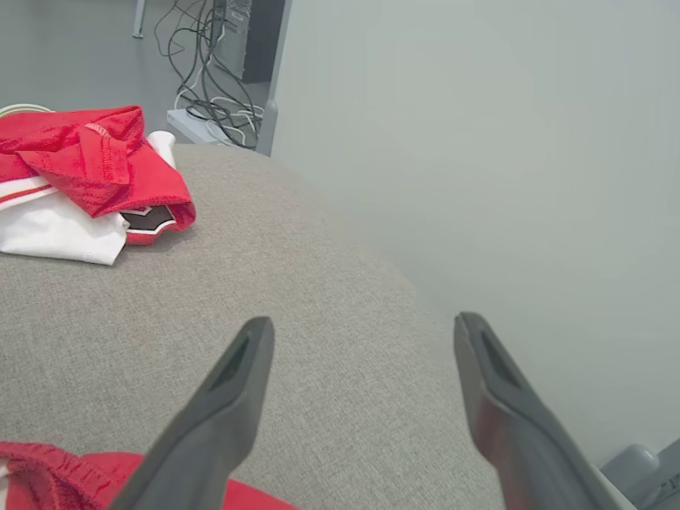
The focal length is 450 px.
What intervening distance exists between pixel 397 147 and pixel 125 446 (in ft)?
2.003

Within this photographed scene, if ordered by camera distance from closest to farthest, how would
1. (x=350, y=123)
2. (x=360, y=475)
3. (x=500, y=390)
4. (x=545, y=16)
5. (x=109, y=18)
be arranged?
1. (x=500, y=390)
2. (x=360, y=475)
3. (x=545, y=16)
4. (x=350, y=123)
5. (x=109, y=18)

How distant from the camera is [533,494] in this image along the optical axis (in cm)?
6.2

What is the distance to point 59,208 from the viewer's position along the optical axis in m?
0.313

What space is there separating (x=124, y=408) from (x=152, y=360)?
34 mm

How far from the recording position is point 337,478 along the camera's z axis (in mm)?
238

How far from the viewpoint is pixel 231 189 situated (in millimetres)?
460

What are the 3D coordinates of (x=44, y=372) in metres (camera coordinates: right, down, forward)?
(-0.164, 0.065, 0.247)

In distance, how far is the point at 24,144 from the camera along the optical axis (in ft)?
1.117

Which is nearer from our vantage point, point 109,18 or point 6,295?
point 6,295

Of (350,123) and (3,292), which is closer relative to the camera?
(3,292)

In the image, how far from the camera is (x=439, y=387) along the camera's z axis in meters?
0.322

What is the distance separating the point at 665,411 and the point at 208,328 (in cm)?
50.8

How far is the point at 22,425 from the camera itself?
0.221m

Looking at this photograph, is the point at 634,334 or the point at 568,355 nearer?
the point at 634,334

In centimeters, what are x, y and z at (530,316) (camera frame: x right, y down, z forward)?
(25.7, 8.3, 59.1)

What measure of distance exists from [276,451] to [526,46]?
0.539 meters

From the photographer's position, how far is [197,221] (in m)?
0.393

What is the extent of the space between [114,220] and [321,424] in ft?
0.657

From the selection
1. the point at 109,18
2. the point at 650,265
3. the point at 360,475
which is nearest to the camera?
the point at 360,475

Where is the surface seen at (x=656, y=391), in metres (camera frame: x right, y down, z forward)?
(0.361, 0.155, 0.482)

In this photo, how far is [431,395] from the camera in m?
0.313
